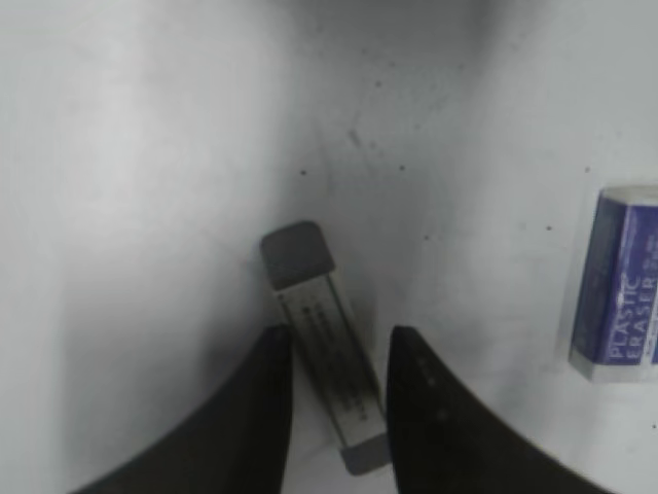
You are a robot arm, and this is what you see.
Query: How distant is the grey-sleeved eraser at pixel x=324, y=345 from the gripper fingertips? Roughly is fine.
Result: The gap between the jaw tips and the grey-sleeved eraser at pixel x=324, y=345 is about 1 centimeter.
